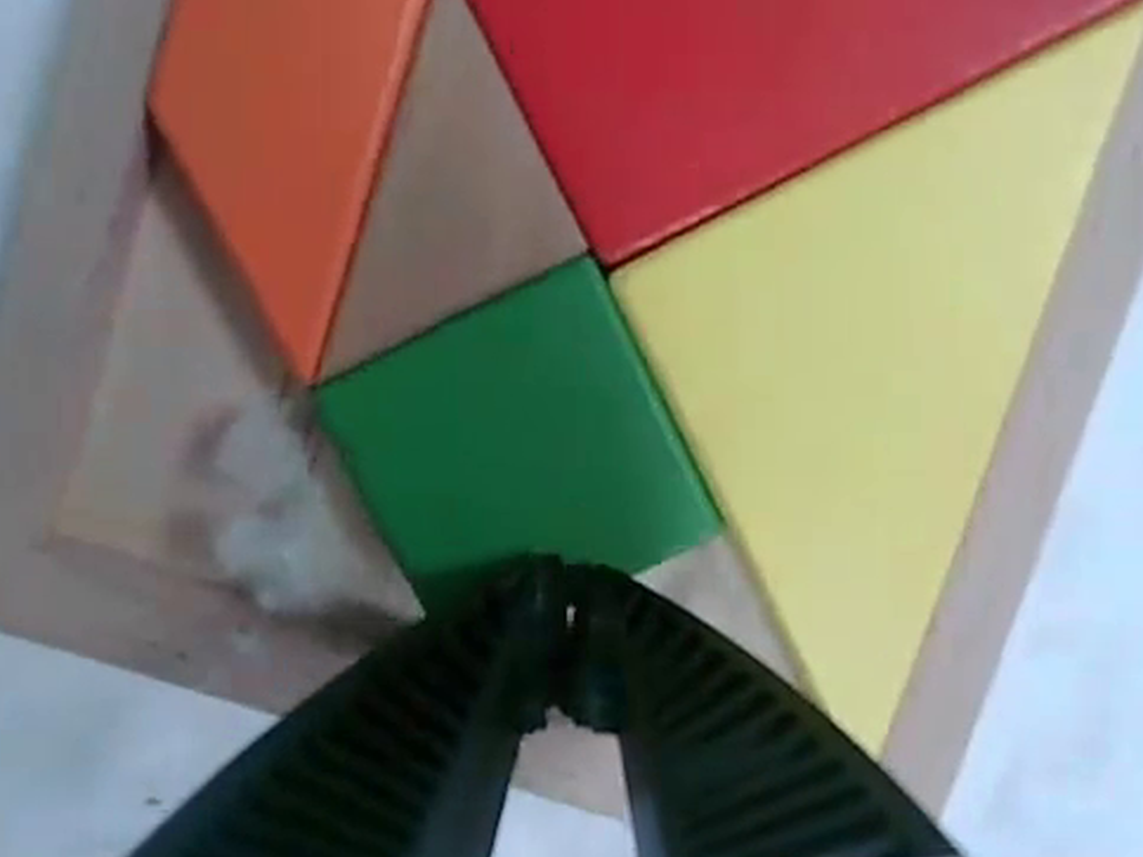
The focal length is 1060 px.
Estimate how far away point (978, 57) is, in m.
0.114
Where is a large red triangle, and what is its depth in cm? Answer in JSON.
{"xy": [726, 29], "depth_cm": 11.2}
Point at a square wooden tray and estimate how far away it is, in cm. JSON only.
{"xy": [55, 267], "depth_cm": 11.3}
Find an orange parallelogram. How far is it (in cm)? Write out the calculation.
Position in the image: (291, 90)
Edges: (153, 71), (388, 133)
Span in the image = √((388 - 153)² + (133 - 71)²) = 243 px
Real span ≈ 2.4 cm
Distance = focal length × real span / span in the image = 1060 × 2.4 / 243 = 10.5 cm
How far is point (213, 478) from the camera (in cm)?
12.2
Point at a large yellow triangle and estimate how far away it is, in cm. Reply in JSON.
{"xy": [893, 364], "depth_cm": 11.9}
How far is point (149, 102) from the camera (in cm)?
11.0
